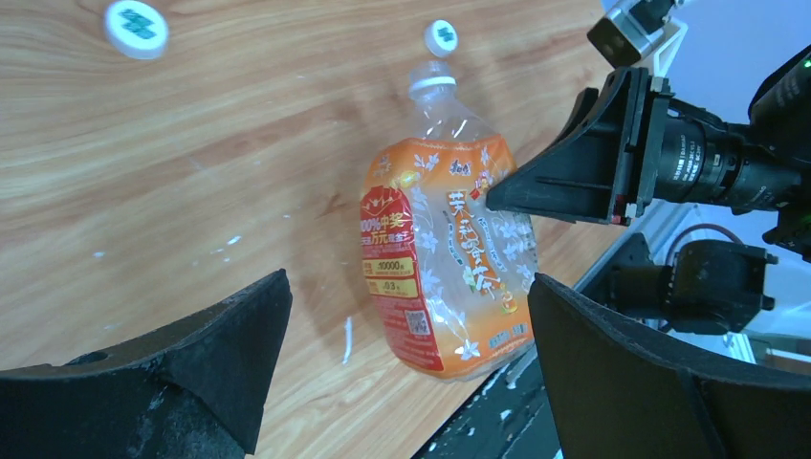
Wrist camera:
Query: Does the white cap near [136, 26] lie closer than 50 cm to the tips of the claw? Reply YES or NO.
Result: YES.
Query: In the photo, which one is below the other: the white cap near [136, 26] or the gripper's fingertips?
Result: The gripper's fingertips.
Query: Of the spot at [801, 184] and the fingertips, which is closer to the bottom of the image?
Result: The fingertips.
